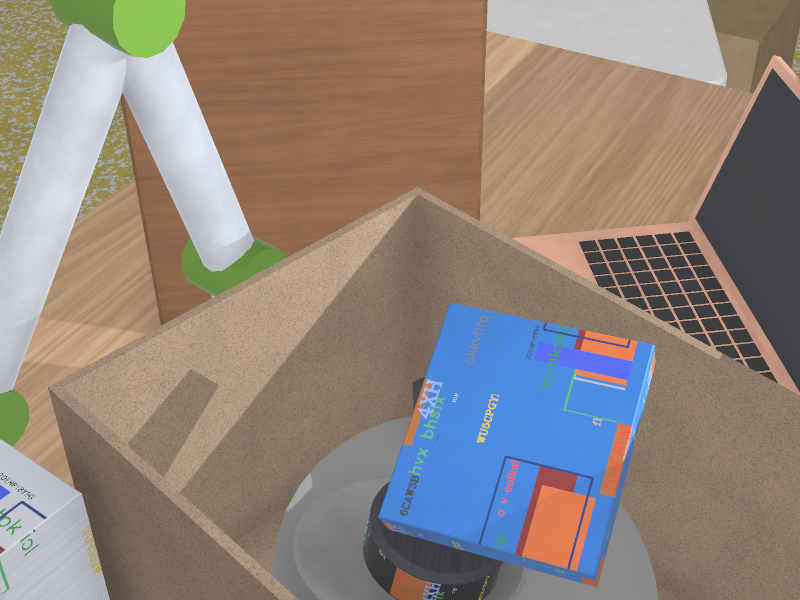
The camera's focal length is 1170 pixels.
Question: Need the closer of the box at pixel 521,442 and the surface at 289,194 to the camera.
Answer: the box at pixel 521,442

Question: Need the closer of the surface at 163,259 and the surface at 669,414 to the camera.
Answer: the surface at 669,414

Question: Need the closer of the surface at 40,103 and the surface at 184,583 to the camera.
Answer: the surface at 184,583

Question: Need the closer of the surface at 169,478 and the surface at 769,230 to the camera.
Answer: the surface at 169,478

